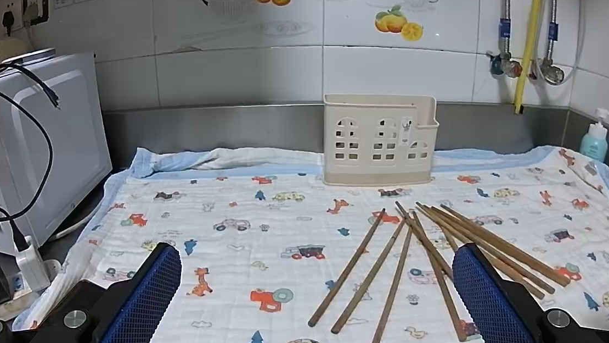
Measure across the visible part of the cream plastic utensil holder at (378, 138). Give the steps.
Physical span ≈ 19.0 cm
Edges: (324, 139), (435, 140)
Apparent span = √((435 − 324)² + (140 − 139)²) = 111 px
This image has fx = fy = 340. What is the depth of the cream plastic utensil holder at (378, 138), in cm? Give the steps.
Distance = focal length × physical span / apparent span = 340 × 19.0 / 111 = 58.2 cm
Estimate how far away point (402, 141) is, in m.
0.547
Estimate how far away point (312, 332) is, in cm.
29.4
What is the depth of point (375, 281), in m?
0.361
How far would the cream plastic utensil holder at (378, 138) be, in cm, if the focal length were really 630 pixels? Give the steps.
Distance = focal length × physical span / apparent span = 630 × 19.0 / 111 = 107.8 cm
